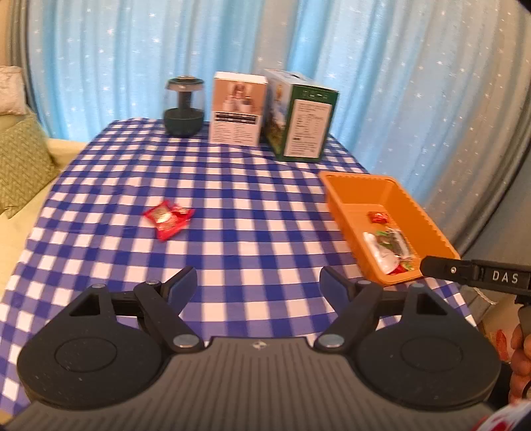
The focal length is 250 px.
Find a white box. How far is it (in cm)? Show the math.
Location: (237, 109)
Opposite edges: (211, 106), (264, 111)
Size in the image = sqrt((264 - 211)^2 + (111 - 106)^2) = 53 px
True size: about 13.6 cm
Depth = focal length * true size / size in the image = 250 * 13.6 / 53 = 64.2 cm
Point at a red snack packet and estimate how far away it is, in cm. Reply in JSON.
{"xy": [169, 215], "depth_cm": 37.5}
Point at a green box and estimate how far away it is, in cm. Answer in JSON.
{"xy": [300, 116], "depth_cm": 55.1}
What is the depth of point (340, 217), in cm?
43.2
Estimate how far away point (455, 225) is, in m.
0.99
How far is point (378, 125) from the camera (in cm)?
85.6
